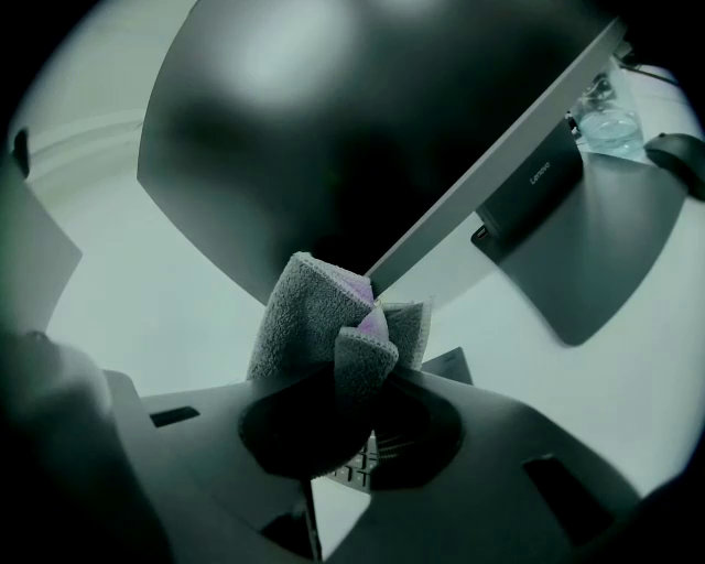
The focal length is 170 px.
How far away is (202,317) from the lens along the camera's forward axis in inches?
23.44

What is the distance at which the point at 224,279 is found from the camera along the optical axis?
2.515ft

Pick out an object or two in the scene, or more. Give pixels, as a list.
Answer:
- folded grey cloth (318, 325)
- monitor (329, 142)

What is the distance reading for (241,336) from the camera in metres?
0.668

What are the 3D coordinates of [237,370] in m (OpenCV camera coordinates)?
(-0.491, 0.378, 0.569)

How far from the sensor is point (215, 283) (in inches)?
28.40

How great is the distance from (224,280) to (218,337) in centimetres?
31.9

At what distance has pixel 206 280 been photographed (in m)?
0.699

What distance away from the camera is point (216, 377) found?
50.1 cm

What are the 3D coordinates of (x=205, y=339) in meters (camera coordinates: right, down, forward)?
(-0.639, 0.253, 0.555)

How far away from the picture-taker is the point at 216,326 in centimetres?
61.8

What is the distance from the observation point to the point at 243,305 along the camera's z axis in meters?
0.761
